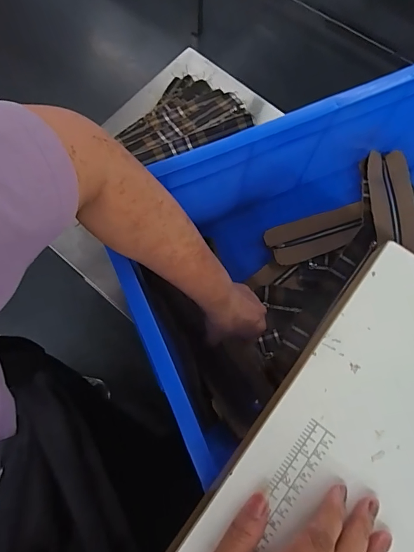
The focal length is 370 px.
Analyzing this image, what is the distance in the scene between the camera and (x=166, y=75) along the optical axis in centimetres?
67.9

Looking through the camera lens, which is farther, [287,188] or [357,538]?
[287,188]

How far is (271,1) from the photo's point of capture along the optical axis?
4.192 feet

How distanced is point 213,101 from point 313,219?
9.81 inches

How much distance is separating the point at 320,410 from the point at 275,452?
0.049 m

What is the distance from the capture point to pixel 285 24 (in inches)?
53.18

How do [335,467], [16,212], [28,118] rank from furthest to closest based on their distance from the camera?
[335,467] > [28,118] > [16,212]

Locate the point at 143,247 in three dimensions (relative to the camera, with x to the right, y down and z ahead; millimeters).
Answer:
(-61, -27, 355)

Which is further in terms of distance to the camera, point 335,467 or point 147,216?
point 147,216

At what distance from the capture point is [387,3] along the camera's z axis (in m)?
1.517

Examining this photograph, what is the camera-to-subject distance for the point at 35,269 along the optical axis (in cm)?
88.4

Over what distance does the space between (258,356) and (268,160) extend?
266 millimetres

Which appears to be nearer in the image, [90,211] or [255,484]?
[255,484]

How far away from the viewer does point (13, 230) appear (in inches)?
9.10

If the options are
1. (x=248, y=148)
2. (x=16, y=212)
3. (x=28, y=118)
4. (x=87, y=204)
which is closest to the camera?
(x=16, y=212)

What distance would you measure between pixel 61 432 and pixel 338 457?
292 millimetres

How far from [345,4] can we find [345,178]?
1395 mm

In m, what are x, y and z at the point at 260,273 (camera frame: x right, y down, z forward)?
(0.085, -0.004, 0.588)

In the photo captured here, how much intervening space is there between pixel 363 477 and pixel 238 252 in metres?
0.366

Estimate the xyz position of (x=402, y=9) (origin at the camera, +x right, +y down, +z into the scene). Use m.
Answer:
(0.797, -1.087, 1.509)

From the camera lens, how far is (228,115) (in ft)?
1.900

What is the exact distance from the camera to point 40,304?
2.980ft

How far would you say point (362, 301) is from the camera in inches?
12.60
